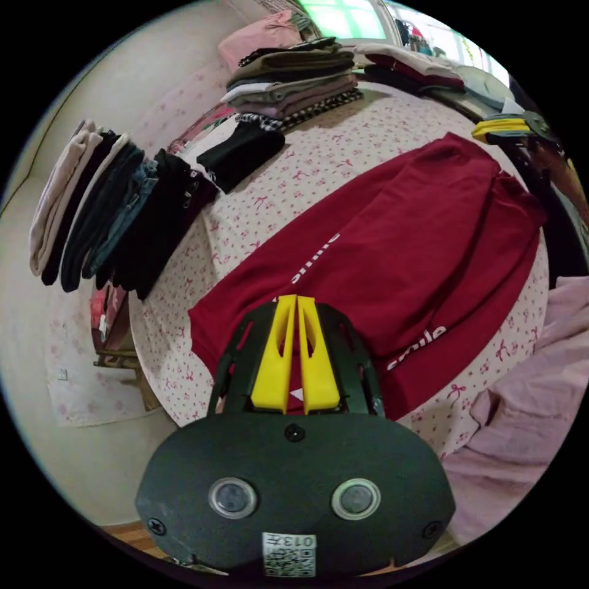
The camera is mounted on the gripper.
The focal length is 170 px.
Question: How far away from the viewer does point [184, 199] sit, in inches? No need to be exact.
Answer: approximately 13in

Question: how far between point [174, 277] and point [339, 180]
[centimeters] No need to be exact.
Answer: approximately 42cm

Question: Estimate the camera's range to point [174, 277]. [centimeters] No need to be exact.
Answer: approximately 36cm

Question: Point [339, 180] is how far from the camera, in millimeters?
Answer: approximately 252mm

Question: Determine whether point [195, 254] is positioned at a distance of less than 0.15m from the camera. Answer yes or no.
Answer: no

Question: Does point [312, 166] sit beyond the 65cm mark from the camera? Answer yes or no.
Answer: no

